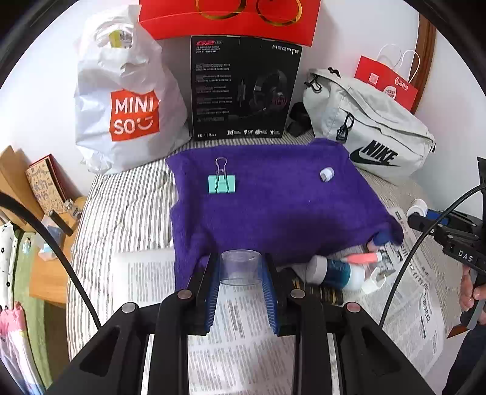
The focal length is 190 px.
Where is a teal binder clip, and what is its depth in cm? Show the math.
Position in the image: (222, 182)
Endpoints: (208, 175), (234, 175)
Size in the image = 234 - 208 = 26 px
True size ≈ 4.0 cm
Distance from the camera = focal length * true size / size in the image = 190 * 4.0 / 26 = 29.2 cm
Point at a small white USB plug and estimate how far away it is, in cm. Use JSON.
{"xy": [326, 174], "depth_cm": 32.1}
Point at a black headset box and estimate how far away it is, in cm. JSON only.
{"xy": [243, 88], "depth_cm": 30.6}
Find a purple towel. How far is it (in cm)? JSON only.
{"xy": [273, 200], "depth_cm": 29.1}
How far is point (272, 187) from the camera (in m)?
0.31
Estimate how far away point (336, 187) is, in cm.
32.6
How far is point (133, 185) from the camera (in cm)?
30.0
